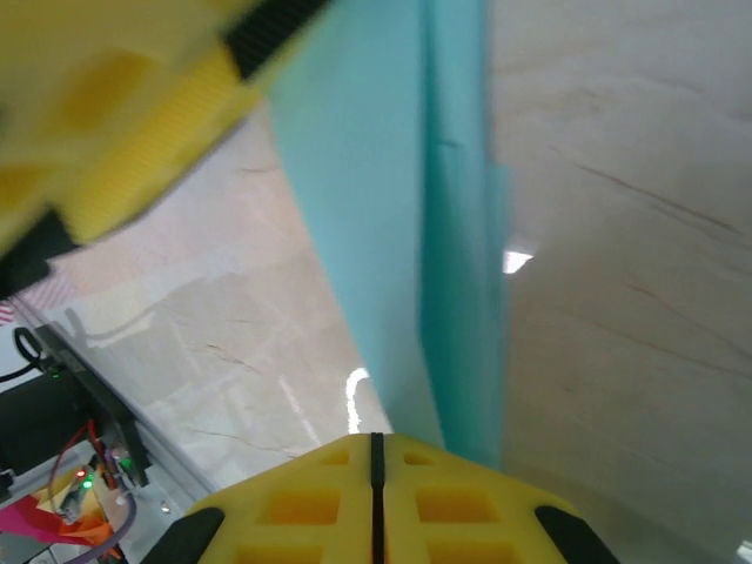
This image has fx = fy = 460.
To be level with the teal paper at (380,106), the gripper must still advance 0.9 cm.
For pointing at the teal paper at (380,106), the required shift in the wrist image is up.
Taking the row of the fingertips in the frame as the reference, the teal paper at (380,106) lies above it.
